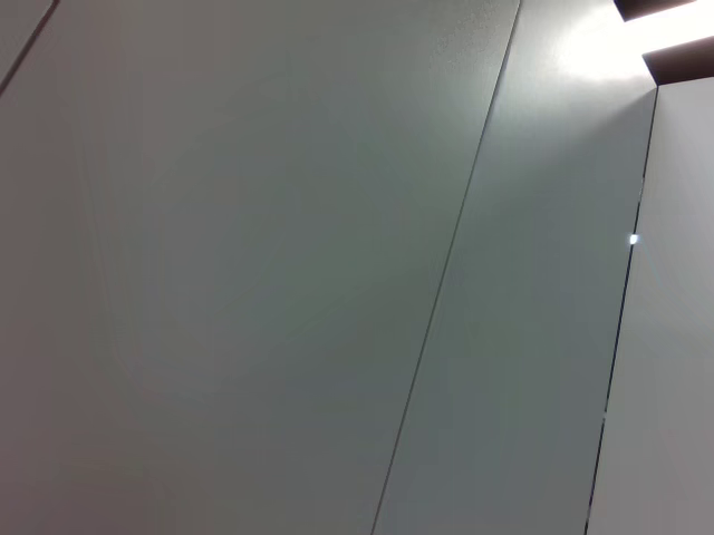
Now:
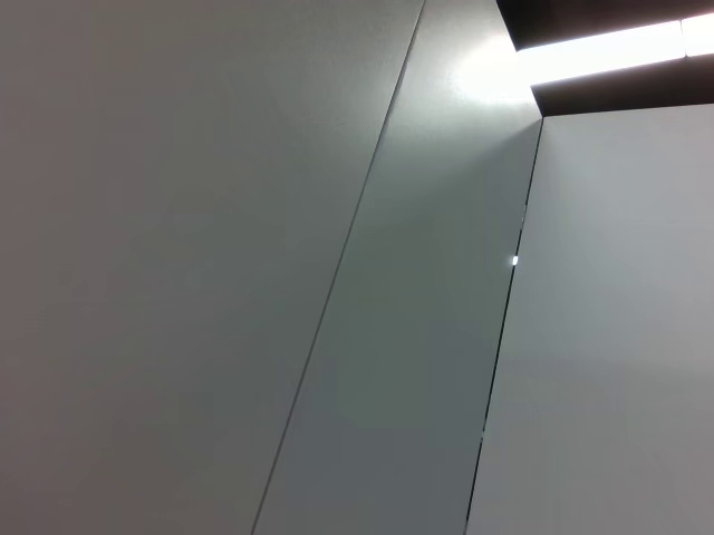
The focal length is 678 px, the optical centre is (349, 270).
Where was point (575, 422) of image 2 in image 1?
[703, 399]
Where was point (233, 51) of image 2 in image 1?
[345, 52]
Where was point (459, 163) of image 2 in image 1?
[568, 140]
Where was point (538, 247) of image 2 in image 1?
[659, 222]
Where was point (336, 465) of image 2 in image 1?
[457, 438]
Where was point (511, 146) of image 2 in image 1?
[624, 119]
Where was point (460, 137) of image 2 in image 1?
[568, 114]
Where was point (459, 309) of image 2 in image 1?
[574, 287]
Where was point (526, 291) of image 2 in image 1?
[646, 267]
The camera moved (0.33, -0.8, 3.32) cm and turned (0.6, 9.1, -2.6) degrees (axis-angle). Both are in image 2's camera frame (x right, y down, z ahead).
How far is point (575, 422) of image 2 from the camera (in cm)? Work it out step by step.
In image 1: (703, 399)
Lens distortion: small
Corrected for the turn = (703, 399) rotated by (-0.6, -9.1, 2.6) degrees = (570, 410)
Parallax in y = 410 - 422 = -12 px
Pixels from centre = 410 - 270 = 140 px
Depth = (focal length · move down - pixels from centre · move ahead) / parallax = (678 · (-0.8) - 140 · 3.32) / (-12) = (-542.4 - 464.8) / (-12) = -1007.2 / (-12) = 83.9 cm
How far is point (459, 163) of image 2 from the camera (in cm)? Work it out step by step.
In image 1: (568, 140)
Lens distortion: small
Corrected for the turn = (568, 140) rotated by (-0.6, -9.1, 2.6) degrees = (459, 159)
Parallax in y = 159 - 163 = -4 px, too small to triangulate
Depth ≈ 83.8 cm
